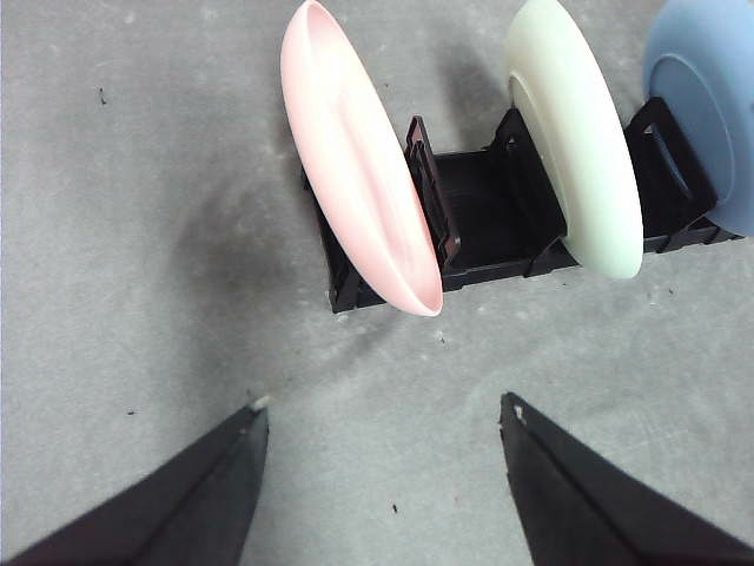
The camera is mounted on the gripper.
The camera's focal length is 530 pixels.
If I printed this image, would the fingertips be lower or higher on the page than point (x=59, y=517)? Higher.
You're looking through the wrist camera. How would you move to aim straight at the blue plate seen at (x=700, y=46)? Right by 0.213 m and up by 0.094 m.
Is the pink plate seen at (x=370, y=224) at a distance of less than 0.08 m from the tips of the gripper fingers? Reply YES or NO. NO.
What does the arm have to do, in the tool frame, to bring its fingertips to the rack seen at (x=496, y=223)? Right by 0.091 m, down by 0.038 m and forward by 0.329 m.
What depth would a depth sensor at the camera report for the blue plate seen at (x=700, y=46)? 0.366 m.
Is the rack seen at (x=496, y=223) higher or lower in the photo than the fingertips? Higher.
